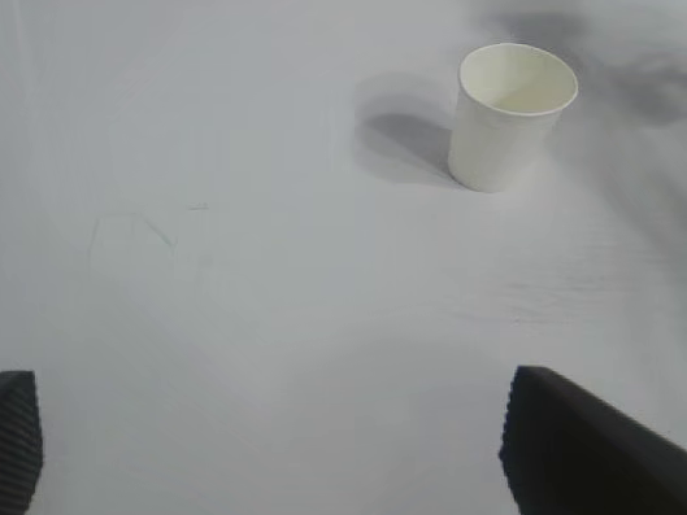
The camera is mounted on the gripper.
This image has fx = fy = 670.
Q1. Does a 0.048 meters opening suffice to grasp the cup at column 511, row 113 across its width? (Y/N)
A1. N.

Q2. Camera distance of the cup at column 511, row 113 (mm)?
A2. 419 millimeters.

